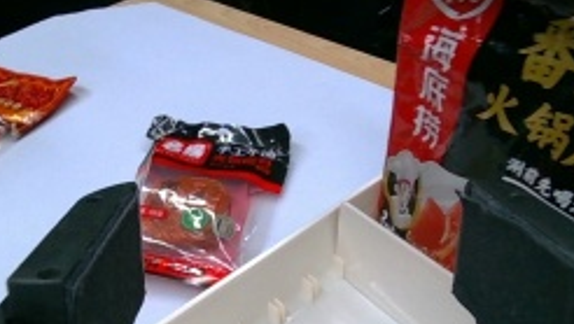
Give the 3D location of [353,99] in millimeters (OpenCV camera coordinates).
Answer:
(59, -56, 462)

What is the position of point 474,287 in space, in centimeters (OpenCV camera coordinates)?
(3.4, 2.3, 9.4)

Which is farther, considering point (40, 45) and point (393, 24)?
point (393, 24)

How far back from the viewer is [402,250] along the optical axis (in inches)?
10.08

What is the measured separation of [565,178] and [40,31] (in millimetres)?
592

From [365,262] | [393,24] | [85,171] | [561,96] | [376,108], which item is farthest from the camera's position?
[393,24]

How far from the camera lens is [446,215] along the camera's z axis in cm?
24.3

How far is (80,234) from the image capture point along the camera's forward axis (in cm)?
7.7

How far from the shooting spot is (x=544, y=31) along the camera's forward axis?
18.9 cm

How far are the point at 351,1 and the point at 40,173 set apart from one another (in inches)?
58.36

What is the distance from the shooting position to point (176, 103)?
463 mm

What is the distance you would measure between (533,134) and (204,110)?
30.6 cm

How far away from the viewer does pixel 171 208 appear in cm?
32.6

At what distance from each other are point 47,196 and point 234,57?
244mm

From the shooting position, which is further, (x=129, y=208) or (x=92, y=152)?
(x=92, y=152)

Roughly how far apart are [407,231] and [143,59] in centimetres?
37.0

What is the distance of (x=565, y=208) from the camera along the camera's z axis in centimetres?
19.1

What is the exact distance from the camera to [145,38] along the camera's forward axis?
22.56 inches

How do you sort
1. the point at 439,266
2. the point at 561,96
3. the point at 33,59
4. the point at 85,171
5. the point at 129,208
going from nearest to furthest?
the point at 129,208
the point at 561,96
the point at 439,266
the point at 85,171
the point at 33,59

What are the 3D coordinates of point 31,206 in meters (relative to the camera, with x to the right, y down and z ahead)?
(-0.188, 0.032, 0.360)

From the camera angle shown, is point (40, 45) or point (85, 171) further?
point (40, 45)

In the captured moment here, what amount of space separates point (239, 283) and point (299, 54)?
35.3 cm

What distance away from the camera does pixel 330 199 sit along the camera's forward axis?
361 mm
